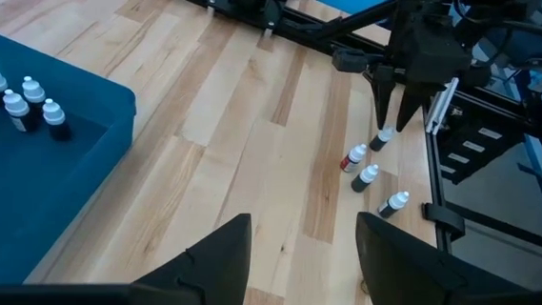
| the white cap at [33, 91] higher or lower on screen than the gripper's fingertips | higher |
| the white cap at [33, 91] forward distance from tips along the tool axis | 227 mm |
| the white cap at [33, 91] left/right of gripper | left |
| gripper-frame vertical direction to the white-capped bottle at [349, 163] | down |
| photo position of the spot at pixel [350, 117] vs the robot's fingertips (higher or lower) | higher |
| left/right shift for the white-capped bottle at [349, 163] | right by 83 mm |
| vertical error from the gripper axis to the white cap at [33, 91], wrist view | up by 28 mm |
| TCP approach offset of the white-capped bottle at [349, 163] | 296 mm |
